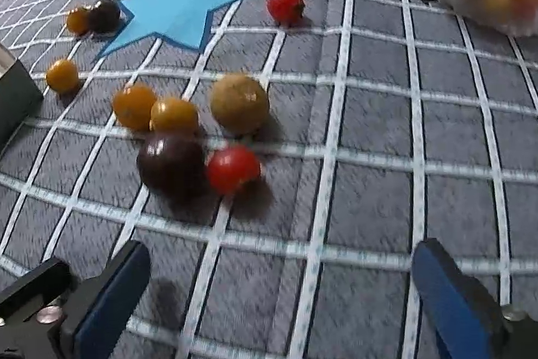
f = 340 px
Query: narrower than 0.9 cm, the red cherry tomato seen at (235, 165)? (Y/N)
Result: N.
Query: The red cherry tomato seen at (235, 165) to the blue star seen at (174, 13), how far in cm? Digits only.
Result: 15.0
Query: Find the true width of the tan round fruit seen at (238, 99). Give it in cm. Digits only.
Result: 2.7
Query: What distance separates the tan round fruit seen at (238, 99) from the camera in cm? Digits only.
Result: 13.5
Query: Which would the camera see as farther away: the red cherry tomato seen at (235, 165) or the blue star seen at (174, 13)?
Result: blue star
